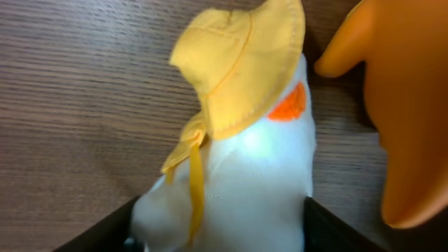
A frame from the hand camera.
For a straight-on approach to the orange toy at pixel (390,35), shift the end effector 6.2 centimetres to the right and 6.6 centimetres up.
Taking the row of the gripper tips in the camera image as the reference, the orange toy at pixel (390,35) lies above it.
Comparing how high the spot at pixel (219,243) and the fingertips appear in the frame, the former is lower.
